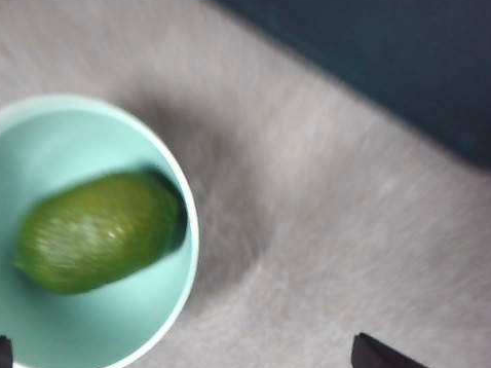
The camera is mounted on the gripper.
**Question:** The gripper must shift which way to line up with the teal bowl at 44,144, left or right?
**Answer:** Left.

**Question:** How far does the hand need to go straight ahead to be even with the teal bowl at 44,144 (centimeters)?
**Answer:** Approximately 12.5 centimetres.

**Question:** For the tool to point directly at the teal bowl at 44,144, does it move up or down in the camera picture?
**Answer:** Up.

